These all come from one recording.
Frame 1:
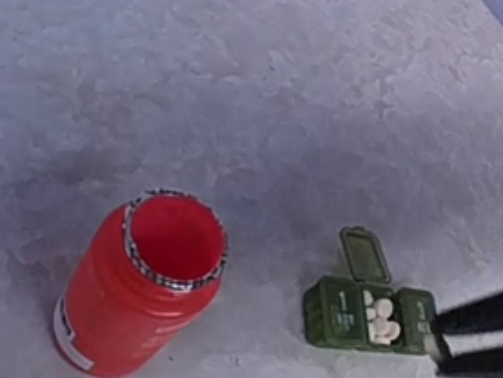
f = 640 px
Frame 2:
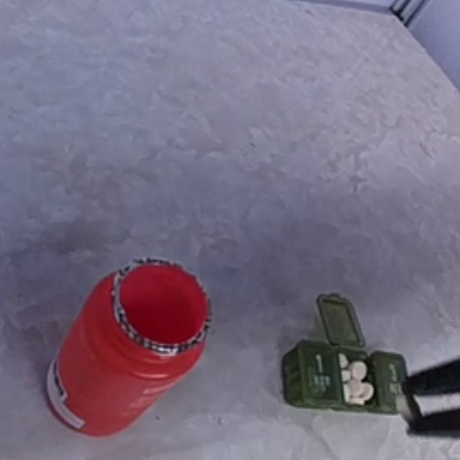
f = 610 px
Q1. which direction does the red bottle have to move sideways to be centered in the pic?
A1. right

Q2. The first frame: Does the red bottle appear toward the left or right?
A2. left

